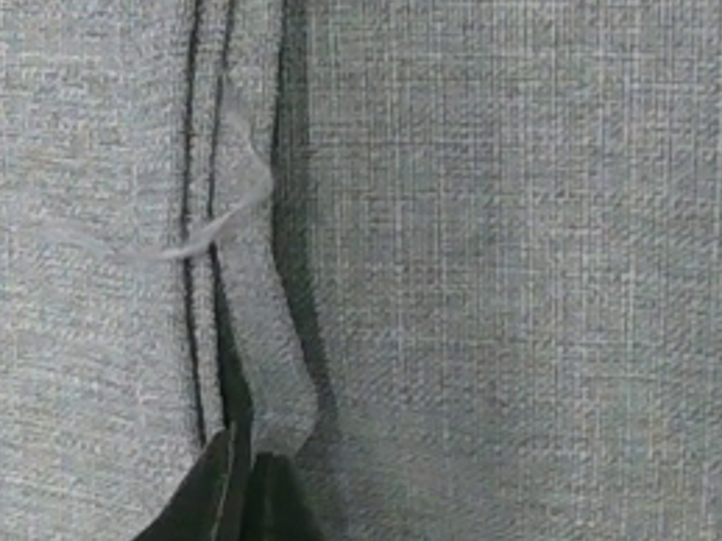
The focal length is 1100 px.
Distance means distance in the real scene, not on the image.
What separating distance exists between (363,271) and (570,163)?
0.031 metres

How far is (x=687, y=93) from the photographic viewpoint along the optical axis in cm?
14.0

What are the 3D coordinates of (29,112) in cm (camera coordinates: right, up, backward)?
(-4.6, 2.2, -15.0)

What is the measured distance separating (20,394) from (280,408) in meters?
0.040

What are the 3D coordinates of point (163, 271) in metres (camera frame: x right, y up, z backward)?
(-0.027, 0.000, -0.149)

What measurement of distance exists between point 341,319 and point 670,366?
0.147 feet

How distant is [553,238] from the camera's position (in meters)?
0.147

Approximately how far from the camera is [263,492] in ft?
0.406

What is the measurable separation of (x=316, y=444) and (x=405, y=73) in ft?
0.176

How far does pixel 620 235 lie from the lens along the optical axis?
145 mm

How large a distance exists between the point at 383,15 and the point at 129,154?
3.9 centimetres

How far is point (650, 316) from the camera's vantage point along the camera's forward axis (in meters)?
0.146

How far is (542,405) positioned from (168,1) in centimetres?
7.4

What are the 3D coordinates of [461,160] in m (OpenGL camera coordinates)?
(0.013, 0.015, -0.148)

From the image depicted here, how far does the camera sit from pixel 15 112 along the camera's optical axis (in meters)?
0.150

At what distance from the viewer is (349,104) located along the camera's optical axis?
0.149 m

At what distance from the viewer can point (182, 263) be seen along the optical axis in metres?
0.148

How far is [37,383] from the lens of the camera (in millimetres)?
158
